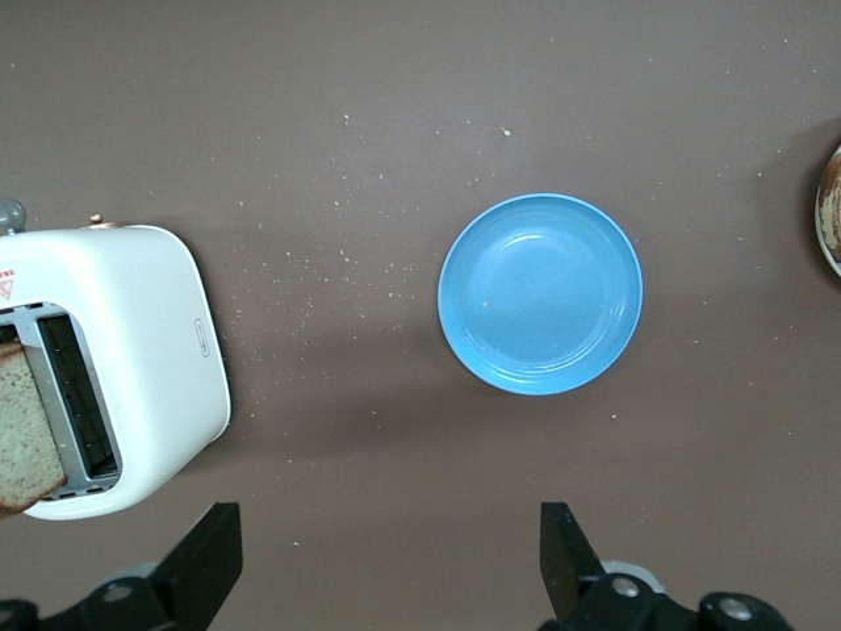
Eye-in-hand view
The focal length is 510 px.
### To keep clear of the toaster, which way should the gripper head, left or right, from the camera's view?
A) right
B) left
A

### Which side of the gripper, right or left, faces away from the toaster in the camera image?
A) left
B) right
B

